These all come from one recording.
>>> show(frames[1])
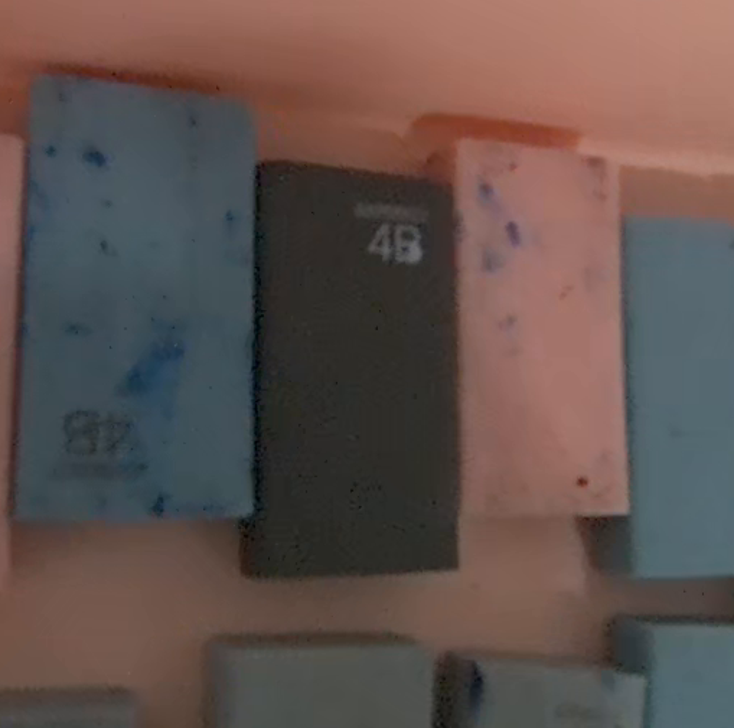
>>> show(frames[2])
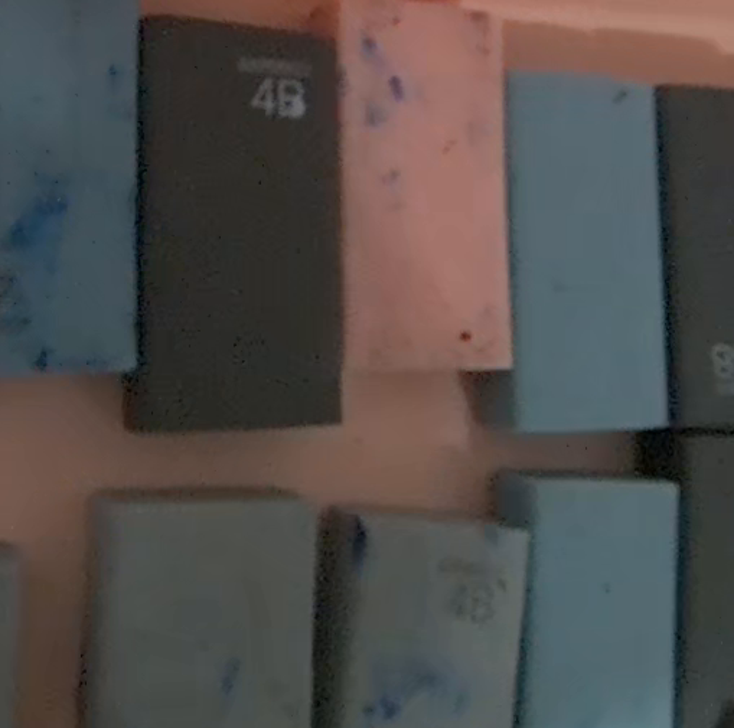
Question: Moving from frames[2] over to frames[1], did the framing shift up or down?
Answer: Up.

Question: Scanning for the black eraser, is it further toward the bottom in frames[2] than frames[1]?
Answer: No.

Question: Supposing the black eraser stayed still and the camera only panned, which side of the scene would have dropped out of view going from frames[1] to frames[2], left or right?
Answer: Left.

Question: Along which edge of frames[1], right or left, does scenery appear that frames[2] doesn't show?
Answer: Left.

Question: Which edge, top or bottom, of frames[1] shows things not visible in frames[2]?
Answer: Top.

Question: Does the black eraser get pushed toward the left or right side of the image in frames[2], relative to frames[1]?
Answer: Left.

